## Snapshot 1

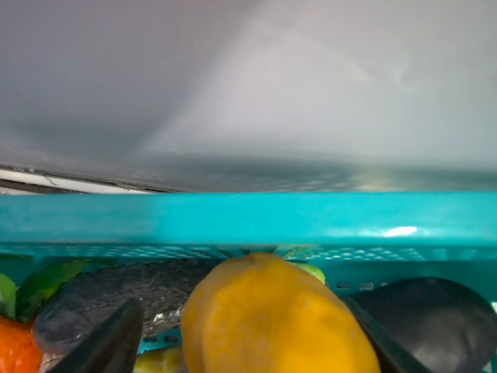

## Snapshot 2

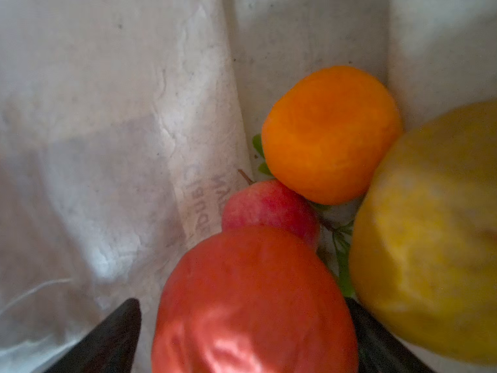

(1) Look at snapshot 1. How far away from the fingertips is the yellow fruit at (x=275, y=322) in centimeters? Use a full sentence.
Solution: The yellow fruit at (x=275, y=322) is located 3.6 cm from the end effector's fingertips.
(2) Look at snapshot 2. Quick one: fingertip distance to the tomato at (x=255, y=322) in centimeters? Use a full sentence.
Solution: The separation between the fingertips and the tomato at (x=255, y=322) measures 3.2 cm.
